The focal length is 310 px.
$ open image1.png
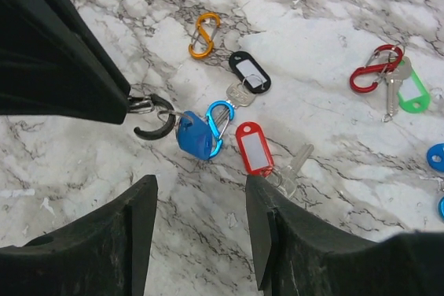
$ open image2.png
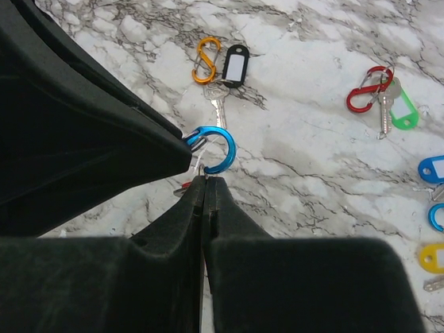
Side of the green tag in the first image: right.
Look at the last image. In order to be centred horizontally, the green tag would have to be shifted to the left.
